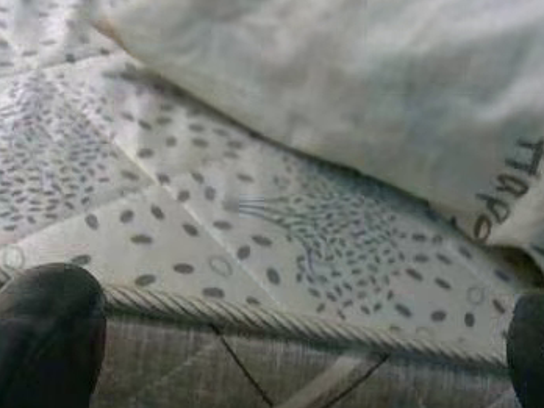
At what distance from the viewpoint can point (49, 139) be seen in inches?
11.43

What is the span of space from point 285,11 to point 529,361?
233 millimetres

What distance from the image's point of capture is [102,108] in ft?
1.042

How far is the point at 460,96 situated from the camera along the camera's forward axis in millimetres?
267

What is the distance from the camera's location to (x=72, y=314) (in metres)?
0.082

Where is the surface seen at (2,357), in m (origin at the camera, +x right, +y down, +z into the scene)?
(-0.029, 0.017, 0.067)

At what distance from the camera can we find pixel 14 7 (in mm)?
367

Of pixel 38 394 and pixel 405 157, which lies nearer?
pixel 38 394

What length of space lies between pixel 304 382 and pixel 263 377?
17 millimetres

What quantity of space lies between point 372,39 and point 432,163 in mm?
60

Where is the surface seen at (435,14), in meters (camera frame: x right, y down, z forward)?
(0.067, -0.076, 0.268)

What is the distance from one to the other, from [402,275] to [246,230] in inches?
2.88

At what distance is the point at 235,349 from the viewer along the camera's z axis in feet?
0.801

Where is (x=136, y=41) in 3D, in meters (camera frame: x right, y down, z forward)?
(-0.065, -0.078, 0.319)

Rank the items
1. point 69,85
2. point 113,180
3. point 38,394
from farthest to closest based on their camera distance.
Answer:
point 69,85
point 113,180
point 38,394

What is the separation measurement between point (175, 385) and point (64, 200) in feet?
0.294

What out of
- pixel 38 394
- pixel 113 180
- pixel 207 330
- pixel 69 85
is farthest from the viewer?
pixel 69 85

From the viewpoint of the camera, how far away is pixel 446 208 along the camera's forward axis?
1.018ft

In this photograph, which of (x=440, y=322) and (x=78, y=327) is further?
(x=440, y=322)

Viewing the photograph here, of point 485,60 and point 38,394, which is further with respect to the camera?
point 485,60

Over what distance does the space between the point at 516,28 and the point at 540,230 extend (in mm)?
82

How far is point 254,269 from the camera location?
265mm

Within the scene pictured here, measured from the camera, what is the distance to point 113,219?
265mm
